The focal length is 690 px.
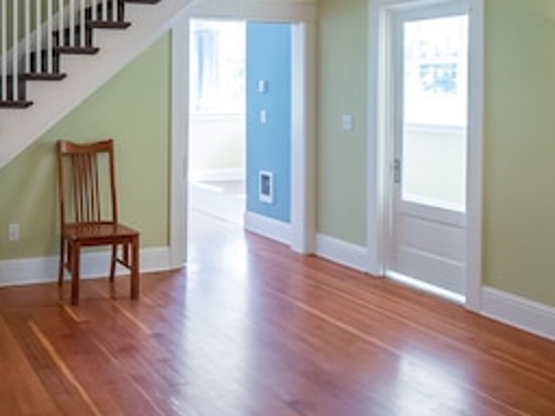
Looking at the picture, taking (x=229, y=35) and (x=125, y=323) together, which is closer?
(x=125, y=323)

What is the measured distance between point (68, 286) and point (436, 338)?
2.43 m

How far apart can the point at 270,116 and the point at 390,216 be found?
65.4 inches

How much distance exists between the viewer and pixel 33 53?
14.2ft

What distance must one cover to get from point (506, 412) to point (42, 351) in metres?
2.25

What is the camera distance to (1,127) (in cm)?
384

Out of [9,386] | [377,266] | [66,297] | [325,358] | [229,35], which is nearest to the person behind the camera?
[9,386]

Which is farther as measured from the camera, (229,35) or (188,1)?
(229,35)

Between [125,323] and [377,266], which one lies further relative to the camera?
[377,266]

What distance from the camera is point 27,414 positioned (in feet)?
9.89

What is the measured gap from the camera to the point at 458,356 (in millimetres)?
4108

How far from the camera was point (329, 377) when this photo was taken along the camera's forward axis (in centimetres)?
367

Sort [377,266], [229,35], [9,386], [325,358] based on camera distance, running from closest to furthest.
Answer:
[9,386]
[325,358]
[377,266]
[229,35]

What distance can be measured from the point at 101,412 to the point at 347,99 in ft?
11.3

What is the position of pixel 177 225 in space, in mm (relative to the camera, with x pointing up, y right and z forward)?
(-134, -806, 5486)

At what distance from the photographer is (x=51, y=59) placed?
419cm

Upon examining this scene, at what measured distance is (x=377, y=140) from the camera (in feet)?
17.8

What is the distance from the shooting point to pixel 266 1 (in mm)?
5636

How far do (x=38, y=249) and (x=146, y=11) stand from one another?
76.0 inches

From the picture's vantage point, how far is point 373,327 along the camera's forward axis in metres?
4.46

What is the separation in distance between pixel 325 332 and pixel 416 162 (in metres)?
1.64

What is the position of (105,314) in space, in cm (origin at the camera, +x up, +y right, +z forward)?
(-67, -109, 436)

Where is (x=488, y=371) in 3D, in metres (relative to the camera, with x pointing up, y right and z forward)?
(-0.79, 1.02, 3.92)
